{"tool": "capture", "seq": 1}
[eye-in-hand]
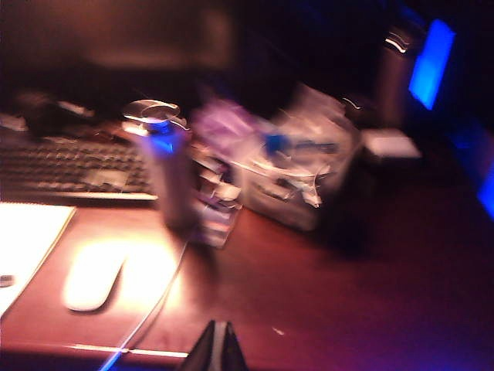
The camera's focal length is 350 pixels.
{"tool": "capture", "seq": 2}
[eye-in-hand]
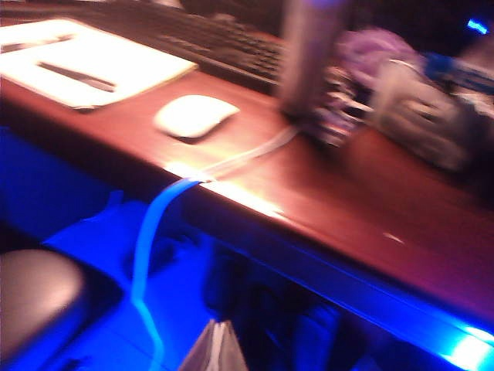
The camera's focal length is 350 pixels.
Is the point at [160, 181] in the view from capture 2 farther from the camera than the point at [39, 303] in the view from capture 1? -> No
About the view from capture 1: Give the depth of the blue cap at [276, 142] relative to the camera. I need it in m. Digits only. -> 0.606
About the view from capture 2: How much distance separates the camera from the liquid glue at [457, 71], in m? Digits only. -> 0.488
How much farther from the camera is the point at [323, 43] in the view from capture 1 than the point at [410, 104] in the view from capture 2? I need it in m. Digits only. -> 0.474
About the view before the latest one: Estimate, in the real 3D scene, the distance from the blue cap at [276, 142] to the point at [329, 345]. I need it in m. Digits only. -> 0.328
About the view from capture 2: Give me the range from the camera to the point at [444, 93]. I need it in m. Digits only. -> 0.420
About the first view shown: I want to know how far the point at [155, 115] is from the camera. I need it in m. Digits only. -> 0.493
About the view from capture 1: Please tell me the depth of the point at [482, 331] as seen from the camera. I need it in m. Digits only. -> 0.431
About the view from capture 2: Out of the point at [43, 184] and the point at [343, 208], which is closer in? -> point at [343, 208]
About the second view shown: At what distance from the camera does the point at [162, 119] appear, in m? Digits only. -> 0.423
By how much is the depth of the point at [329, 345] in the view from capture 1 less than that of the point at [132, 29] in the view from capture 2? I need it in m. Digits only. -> 0.216
